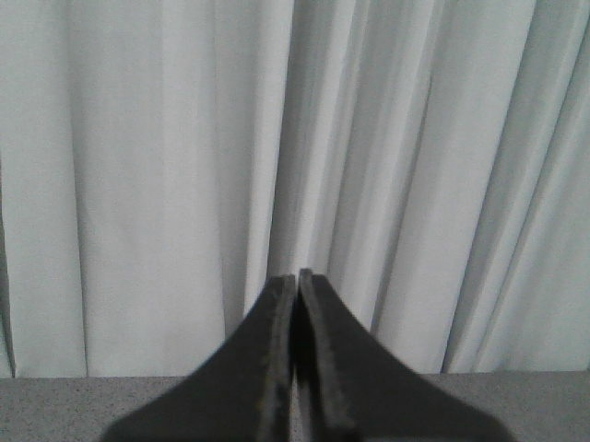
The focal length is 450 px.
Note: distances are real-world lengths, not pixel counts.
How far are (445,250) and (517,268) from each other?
0.441 ft

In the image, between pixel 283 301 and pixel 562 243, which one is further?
pixel 562 243

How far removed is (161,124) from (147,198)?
98 mm

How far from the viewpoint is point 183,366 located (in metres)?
0.656

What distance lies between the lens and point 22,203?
526mm

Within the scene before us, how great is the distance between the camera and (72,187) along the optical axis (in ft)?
1.792

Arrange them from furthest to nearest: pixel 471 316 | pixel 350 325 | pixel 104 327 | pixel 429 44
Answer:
pixel 471 316 > pixel 104 327 > pixel 429 44 > pixel 350 325

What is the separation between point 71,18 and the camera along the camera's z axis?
1.652 feet

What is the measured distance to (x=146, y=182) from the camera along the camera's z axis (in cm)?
57.6

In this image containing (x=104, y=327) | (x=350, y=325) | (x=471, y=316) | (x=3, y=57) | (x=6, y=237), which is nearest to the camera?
(x=350, y=325)

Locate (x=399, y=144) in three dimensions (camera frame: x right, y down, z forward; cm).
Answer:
(14.1, -7.7, 61.4)

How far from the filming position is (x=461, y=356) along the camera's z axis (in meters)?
0.757

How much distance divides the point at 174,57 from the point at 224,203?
198 mm

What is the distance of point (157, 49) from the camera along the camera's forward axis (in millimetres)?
533

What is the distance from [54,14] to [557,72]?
638 mm

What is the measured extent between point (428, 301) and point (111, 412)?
1.556 ft

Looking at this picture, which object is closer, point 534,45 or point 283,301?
point 283,301

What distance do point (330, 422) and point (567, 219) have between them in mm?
810

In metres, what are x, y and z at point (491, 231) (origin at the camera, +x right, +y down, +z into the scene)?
(0.305, 0.048, 0.707)

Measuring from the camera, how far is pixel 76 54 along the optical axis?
1.695 ft

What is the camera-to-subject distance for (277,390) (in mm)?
70

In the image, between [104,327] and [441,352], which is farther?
[441,352]

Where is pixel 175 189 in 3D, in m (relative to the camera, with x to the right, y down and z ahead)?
(-0.152, -0.014, 0.574)
